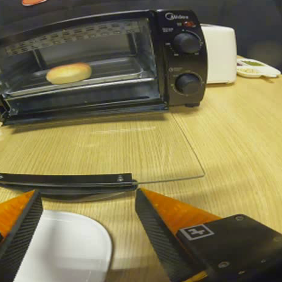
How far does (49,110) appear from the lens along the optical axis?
11.58 inches

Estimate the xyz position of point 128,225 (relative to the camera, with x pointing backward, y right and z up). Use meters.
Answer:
(-0.165, -0.007, -0.088)

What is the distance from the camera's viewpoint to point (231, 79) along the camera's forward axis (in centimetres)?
38.0

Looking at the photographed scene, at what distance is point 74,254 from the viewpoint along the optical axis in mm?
136

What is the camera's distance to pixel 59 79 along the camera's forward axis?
0.874 ft

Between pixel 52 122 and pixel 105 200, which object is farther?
pixel 52 122

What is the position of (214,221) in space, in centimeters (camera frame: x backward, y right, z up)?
(-9.4, 4.3, -4.9)

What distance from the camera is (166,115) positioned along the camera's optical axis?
0.301 metres

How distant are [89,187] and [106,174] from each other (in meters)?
0.022

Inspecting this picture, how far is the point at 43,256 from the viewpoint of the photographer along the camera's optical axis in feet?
0.434

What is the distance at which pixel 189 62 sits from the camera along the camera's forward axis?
246 mm

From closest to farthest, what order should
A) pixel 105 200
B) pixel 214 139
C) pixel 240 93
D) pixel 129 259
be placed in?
1. pixel 129 259
2. pixel 105 200
3. pixel 214 139
4. pixel 240 93

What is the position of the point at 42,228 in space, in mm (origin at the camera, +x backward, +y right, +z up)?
(-154, -86, -99)

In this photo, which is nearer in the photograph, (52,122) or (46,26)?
(46,26)

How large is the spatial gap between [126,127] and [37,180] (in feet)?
0.507

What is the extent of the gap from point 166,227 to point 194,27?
249 millimetres

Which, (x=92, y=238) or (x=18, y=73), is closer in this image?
(x=92, y=238)

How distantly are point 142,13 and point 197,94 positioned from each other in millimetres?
152

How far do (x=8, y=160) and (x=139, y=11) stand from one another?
29.7cm

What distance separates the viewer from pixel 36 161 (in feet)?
0.773

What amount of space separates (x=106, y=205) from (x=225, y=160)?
5.73 inches

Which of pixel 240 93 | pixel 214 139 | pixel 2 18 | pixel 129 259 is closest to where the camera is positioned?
pixel 129 259

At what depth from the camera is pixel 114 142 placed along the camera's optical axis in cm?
26.2
